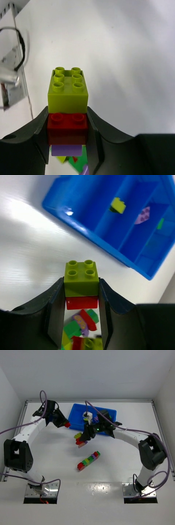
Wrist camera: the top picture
Input: From fingertips to the lime-red-purple strip near 68,91, what's the distance? Reply in plain English.
Output: Straight-line range from the fingertips to the lime-red-purple strip near 68,91: 3.7 centimeters.
